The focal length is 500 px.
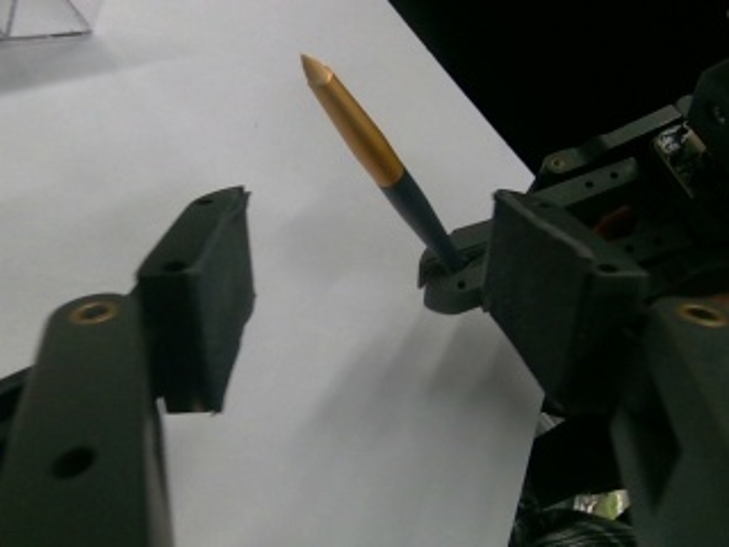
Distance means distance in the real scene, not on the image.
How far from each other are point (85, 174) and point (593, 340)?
18.3 cm

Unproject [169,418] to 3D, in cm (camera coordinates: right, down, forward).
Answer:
(-6.5, 4.8, 16.1)

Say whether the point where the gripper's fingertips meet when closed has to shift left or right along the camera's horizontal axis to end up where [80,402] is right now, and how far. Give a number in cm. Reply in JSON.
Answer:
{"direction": "left", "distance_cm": 3.3}

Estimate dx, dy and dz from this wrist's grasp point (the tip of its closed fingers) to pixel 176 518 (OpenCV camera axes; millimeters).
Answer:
(-57, 79, 39)

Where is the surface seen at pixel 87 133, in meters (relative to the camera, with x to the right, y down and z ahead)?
(-0.111, -0.056, 0.193)

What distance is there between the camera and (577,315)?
0.084 m

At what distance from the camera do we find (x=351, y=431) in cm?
20.7

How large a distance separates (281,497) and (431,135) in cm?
30.6

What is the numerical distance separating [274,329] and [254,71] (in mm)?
165

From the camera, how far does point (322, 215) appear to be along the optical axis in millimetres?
263

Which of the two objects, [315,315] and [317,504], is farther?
[315,315]

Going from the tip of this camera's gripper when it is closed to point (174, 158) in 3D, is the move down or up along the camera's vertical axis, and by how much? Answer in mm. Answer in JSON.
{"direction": "up", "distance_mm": 47}

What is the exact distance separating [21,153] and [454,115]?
14.19 inches

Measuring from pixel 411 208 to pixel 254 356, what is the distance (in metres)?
0.100

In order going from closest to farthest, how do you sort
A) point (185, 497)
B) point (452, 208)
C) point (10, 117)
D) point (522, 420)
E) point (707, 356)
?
1. point (707, 356)
2. point (185, 497)
3. point (10, 117)
4. point (522, 420)
5. point (452, 208)

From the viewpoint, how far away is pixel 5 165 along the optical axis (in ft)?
0.542

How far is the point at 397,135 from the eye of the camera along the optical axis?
363 mm

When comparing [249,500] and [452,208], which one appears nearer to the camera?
[249,500]

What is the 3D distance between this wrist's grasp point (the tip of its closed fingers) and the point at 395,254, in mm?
183

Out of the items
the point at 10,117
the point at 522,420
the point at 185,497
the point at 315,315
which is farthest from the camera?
the point at 522,420

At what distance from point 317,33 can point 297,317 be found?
24.3 cm

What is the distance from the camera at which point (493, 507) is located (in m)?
0.240

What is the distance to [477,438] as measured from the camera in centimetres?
25.7

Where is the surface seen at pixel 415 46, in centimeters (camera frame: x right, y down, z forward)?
(4.8, -21.5, 47.0)

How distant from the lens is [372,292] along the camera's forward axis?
260 mm

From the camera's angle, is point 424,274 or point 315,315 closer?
point 424,274

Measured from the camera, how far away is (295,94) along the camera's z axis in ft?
0.991
